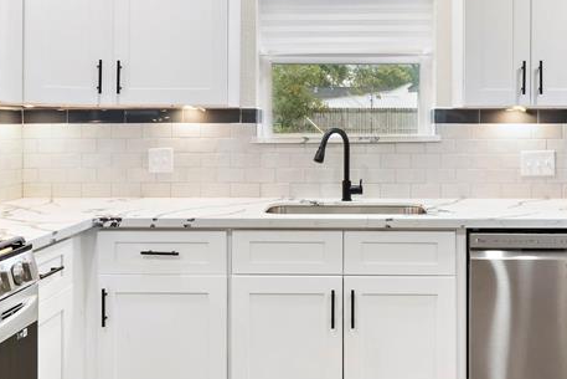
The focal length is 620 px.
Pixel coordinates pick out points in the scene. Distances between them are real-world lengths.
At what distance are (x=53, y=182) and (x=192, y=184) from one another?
28.8 inches

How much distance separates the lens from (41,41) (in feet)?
9.24

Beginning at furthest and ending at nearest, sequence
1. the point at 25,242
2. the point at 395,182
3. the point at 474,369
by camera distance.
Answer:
the point at 395,182 > the point at 474,369 > the point at 25,242

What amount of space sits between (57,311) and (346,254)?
1151 mm

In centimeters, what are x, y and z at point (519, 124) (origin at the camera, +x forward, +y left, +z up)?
(323, -127, 35)

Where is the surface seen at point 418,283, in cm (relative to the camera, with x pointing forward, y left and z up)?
(270, -59, -39)

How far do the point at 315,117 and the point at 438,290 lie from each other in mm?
1234

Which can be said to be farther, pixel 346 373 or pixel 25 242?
pixel 346 373

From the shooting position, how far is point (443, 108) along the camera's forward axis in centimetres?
327

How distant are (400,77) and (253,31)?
33.5 inches

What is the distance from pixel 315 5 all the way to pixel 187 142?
103 cm

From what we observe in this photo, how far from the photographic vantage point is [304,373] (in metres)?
2.79

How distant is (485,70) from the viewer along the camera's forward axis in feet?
9.42

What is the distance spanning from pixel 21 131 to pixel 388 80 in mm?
1985

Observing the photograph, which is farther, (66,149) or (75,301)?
(66,149)

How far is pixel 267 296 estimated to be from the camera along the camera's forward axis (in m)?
2.77

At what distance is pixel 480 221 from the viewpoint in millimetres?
2623

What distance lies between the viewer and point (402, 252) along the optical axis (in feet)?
8.84

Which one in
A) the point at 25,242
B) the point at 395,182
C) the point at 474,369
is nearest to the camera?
the point at 25,242

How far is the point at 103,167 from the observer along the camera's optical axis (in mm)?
3444

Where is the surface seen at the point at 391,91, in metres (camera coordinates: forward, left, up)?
(3.42, -0.61, 0.55)

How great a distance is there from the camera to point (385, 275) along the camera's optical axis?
8.89 ft

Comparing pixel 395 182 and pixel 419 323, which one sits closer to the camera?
pixel 419 323
